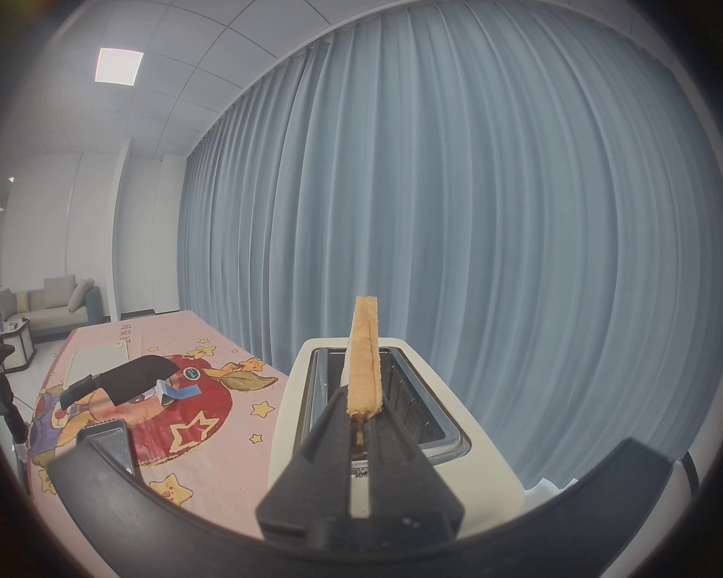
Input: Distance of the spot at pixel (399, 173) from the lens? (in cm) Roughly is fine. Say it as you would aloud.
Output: Seventy-two centimetres.
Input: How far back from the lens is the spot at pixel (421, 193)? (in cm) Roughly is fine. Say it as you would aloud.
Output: Sixty-seven centimetres.
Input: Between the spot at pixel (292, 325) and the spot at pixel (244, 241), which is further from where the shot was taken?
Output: The spot at pixel (244, 241).
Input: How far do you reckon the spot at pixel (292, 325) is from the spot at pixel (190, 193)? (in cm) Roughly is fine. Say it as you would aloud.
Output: Two hundred seventy-eight centimetres.
